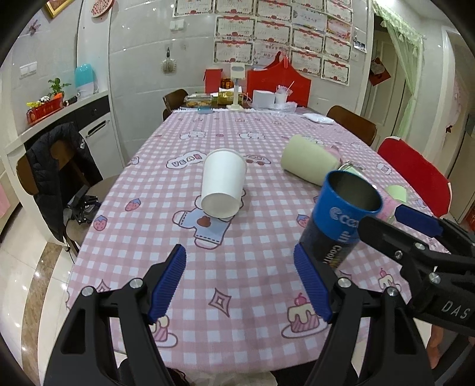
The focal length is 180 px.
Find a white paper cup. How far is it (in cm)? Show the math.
Position in the image: (225, 166)
Edge pixels: (220, 217), (226, 148)
Span in pixels = sqrt((226 - 220)^2 + (217 - 148)^2) = 69 px
Real span ≈ 10.7 cm
Distance from the camera = focal length * real span / span in pixels = 180 * 10.7 / 69 = 27.9 cm
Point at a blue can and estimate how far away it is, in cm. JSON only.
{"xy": [322, 228], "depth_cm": 16.2}
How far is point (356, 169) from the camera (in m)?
0.281
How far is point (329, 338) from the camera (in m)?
0.045
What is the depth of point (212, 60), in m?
0.995
